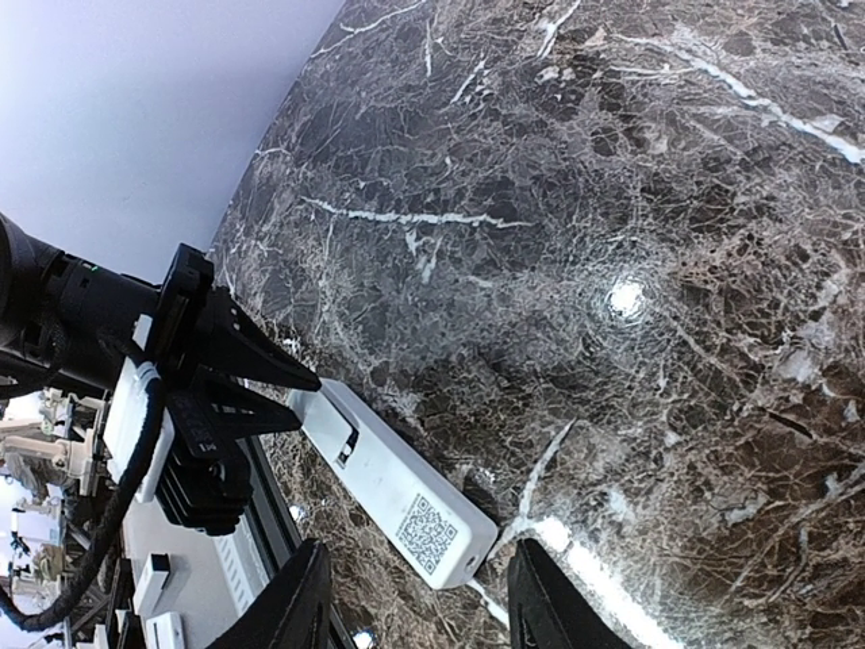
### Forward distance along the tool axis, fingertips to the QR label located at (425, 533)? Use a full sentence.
Counting only the direction the gripper points, the QR label located at (425, 533) is ahead of the jaw tips by 6.6 cm.

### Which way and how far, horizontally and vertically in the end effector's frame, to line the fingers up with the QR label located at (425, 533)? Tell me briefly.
Move the gripper 0.2 cm right and 7.2 cm down.

